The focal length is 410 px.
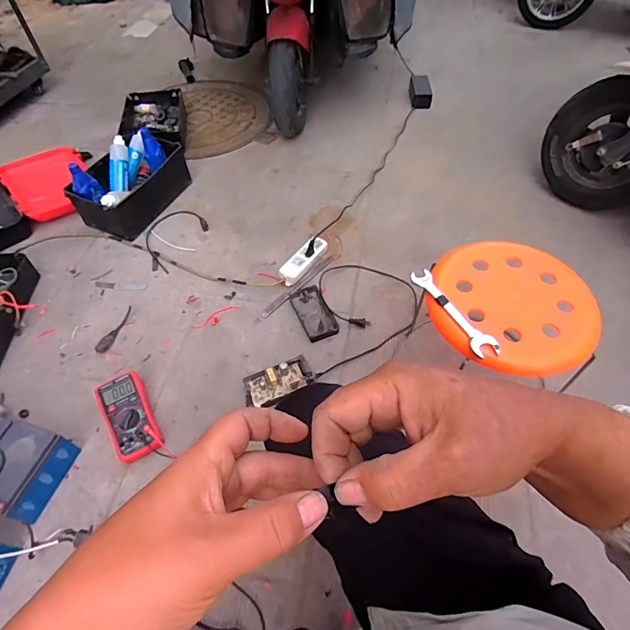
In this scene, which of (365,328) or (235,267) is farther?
(235,267)

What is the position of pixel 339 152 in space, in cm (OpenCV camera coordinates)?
(9.0, -58.9, 148.1)

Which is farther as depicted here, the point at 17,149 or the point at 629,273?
the point at 17,149

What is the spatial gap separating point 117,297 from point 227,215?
40.2 centimetres

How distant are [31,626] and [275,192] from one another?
4.126 feet

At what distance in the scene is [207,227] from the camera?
4.033ft

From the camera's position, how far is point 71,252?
1.177 m

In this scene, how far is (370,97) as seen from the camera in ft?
5.308

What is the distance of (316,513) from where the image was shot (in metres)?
0.192

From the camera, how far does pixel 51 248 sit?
118.4cm

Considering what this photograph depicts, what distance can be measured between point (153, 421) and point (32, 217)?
2.717 feet

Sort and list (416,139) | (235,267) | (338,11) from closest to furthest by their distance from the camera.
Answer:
1. (235,267)
2. (338,11)
3. (416,139)

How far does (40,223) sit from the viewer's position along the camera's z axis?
1.264 meters

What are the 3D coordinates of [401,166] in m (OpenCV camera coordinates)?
(0.298, -0.509, 1.401)

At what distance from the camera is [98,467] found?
0.838m

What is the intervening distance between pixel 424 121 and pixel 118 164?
42.59 inches

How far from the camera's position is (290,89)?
1.288m

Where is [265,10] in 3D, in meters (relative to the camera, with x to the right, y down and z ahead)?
(-0.161, -0.995, 1.332)

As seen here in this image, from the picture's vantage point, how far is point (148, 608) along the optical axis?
0.156m

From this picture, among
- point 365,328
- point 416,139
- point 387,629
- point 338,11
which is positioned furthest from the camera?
point 416,139

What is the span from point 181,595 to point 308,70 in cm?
157.6

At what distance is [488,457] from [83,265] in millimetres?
1230

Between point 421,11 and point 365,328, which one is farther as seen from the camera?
point 421,11
